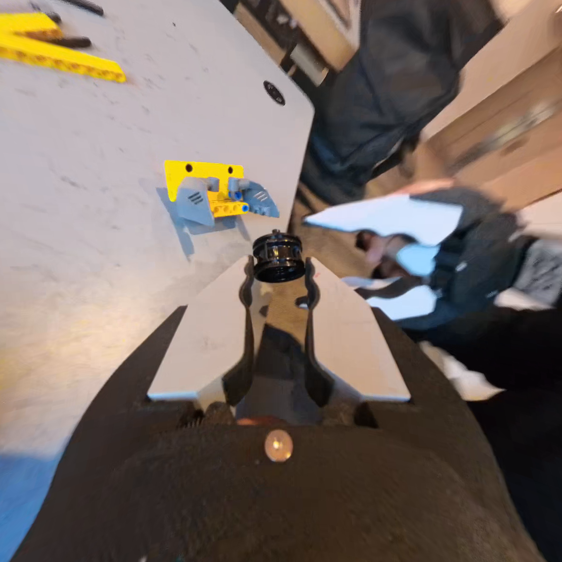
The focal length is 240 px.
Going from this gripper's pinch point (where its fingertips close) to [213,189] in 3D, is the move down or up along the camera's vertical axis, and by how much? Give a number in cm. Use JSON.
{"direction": "up", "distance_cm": 4.2}

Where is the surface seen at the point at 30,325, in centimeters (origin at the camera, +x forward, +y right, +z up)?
(9.7, -10.4, -1.8)

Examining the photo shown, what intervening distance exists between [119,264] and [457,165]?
6.260 metres

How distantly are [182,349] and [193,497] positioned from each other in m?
0.041

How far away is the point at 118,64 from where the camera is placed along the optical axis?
17.0 cm

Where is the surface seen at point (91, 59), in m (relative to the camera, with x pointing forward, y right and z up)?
(0.150, -0.120, 0.141)

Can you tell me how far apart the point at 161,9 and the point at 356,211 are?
0.905ft

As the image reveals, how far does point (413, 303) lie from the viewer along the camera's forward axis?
0.557ft

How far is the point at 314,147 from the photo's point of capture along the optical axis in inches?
30.30

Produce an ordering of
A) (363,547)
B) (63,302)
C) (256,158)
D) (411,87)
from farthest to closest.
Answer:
(411,87), (256,158), (63,302), (363,547)

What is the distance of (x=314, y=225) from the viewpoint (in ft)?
0.474

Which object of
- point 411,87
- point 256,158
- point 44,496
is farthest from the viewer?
point 411,87

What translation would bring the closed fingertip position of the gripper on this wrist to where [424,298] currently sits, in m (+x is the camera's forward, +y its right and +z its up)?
(0.018, 0.104, -0.028)

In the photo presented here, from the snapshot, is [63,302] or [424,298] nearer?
[63,302]

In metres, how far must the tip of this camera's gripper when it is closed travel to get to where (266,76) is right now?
0.292

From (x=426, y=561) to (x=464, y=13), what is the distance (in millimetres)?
1343

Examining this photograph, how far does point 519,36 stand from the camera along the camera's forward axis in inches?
142.46

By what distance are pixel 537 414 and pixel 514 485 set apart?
7.3 centimetres

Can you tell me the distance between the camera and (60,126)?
13.2 centimetres

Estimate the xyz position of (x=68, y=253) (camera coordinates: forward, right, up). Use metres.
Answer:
(0.114, -0.103, 0.013)

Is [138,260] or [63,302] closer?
[63,302]

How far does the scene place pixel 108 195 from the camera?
13.5cm

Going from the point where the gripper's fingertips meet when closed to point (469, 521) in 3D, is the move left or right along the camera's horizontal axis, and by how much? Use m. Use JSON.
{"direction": "right", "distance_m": 0.032}

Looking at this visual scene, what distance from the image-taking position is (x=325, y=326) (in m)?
0.084

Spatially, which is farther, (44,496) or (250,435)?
(44,496)

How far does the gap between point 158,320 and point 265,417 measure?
3.53 inches

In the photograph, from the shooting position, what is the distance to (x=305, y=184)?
0.842 metres
